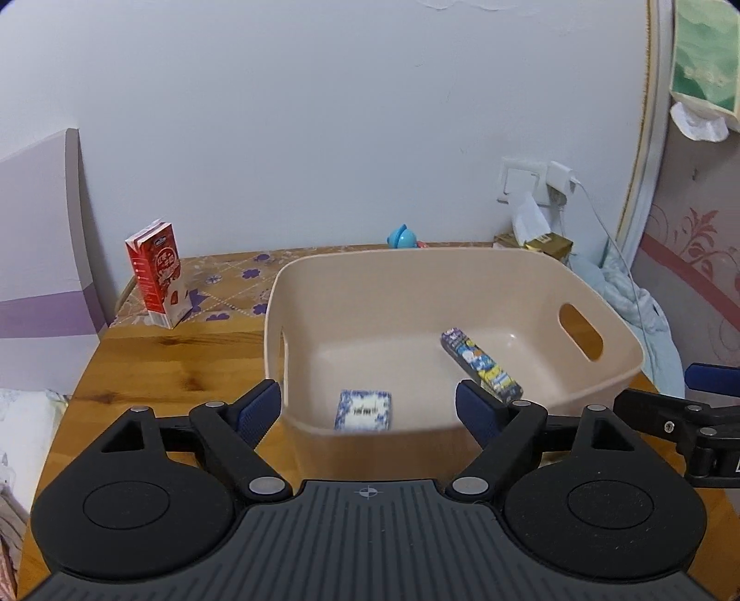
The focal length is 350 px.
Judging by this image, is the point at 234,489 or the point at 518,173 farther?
the point at 518,173

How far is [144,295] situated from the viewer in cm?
37.6

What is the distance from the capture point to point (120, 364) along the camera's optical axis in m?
0.34

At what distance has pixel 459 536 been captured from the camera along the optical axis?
0.05 m

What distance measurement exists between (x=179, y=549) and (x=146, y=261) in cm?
39.2

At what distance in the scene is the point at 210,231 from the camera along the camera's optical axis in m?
0.56

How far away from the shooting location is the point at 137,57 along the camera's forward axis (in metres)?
0.35

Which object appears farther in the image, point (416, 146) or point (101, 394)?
point (416, 146)

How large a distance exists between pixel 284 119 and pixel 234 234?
21.9 cm

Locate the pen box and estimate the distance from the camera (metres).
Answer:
(481, 365), 0.334 metres

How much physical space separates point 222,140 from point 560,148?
24.60 inches

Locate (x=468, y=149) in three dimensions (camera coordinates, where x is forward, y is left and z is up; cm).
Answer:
(54.8, -17.5, 27.0)

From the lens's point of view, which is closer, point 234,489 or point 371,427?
point 234,489

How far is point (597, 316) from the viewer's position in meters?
0.28

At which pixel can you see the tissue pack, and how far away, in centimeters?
(364, 410), 28.9 centimeters

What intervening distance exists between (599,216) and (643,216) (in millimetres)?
127

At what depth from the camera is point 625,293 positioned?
571 millimetres

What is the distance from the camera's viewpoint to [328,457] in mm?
174

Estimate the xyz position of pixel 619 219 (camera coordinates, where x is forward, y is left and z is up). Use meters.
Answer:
(0.679, -0.628, 0.209)
